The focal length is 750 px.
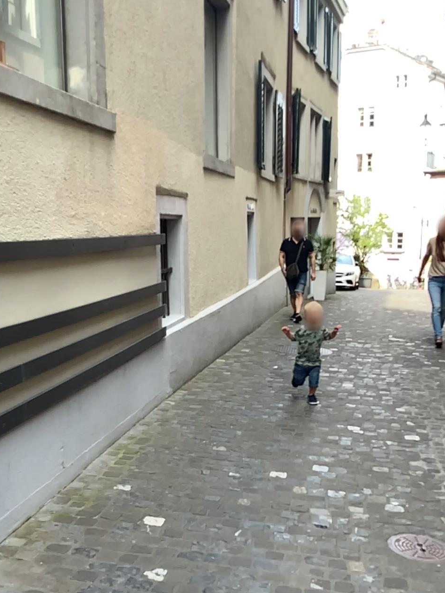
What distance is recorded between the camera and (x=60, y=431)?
378 cm

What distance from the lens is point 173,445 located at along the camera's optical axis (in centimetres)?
471

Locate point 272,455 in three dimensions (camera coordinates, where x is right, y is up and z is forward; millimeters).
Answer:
(311, -989, 4604)

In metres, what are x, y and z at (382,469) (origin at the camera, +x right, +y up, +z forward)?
(0.96, -1.04, 4.40)

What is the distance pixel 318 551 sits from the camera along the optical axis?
3.23m

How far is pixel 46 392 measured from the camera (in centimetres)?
365

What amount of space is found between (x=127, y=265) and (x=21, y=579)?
8.34 feet

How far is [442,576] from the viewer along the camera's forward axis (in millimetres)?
3046

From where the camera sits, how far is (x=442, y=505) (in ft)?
12.7

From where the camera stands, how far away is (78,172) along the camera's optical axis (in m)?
4.16

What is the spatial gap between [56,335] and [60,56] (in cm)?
175

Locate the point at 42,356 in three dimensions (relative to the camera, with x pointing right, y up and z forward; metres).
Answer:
(-0.86, -0.29, 3.64)

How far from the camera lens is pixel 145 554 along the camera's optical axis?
10.1 ft

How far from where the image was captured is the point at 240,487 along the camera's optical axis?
4.01m
